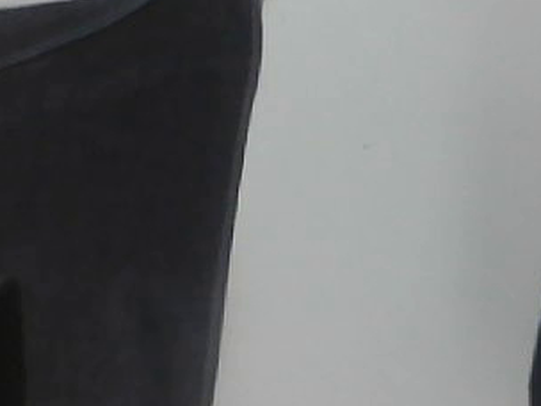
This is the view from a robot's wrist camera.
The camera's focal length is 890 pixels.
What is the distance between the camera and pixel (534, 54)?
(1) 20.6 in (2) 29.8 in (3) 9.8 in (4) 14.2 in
4
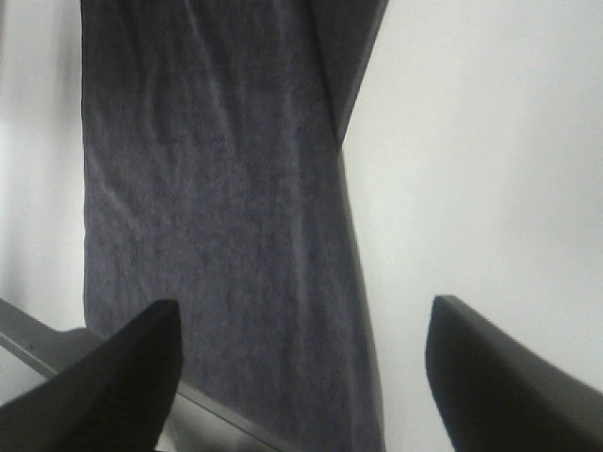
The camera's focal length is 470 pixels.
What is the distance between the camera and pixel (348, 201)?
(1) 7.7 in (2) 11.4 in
2
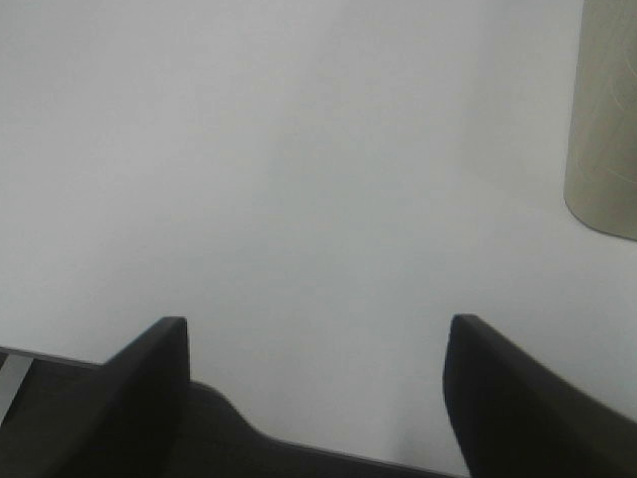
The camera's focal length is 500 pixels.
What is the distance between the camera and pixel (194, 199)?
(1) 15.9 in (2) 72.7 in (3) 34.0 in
1
